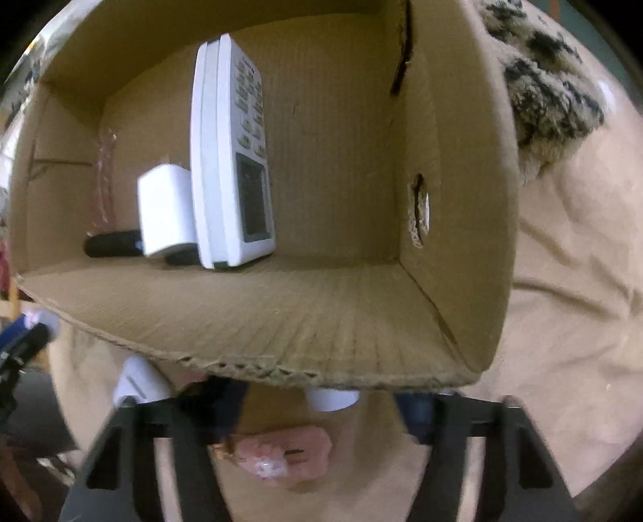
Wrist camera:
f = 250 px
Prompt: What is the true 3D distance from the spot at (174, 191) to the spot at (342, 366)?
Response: Approximately 10.9 centimeters.

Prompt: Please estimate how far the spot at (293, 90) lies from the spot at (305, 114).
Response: Approximately 2.0 centimeters.

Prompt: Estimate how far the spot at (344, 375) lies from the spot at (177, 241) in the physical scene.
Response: Approximately 9.8 centimeters.

